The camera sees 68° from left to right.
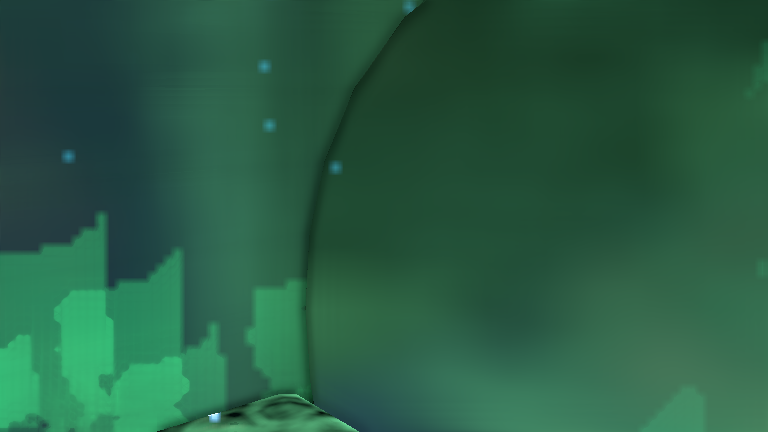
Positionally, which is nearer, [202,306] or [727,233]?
[727,233]

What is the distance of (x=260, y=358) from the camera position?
32.1 centimetres

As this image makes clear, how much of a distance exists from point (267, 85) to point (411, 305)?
0.11 meters

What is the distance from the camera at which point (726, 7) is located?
0.403 feet

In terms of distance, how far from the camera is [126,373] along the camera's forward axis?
28.3 centimetres

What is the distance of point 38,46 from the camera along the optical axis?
6.85 inches

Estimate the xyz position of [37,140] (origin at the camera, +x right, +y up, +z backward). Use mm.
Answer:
(-125, 27, -207)

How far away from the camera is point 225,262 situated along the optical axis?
0.29 meters

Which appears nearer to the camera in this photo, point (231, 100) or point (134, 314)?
point (231, 100)

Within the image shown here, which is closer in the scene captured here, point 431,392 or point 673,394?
point 673,394

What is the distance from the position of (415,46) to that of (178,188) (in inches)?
4.82

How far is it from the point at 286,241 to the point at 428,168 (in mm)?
119

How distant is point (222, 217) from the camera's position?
27.8cm

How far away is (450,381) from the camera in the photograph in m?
0.22

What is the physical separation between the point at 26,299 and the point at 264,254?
10.8cm

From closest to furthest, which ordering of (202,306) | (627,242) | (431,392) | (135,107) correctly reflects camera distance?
(627,242) < (135,107) < (431,392) < (202,306)

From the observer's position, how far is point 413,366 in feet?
0.80

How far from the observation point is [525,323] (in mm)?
185

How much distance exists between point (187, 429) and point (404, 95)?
201mm

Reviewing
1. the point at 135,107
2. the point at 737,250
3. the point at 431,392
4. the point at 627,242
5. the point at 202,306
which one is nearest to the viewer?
the point at 737,250

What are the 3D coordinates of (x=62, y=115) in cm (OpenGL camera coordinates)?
(-11.4, 3.6, -20.4)

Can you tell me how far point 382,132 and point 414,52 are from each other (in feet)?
0.13

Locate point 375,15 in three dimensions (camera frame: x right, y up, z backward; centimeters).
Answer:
(-0.3, 7.4, -21.2)
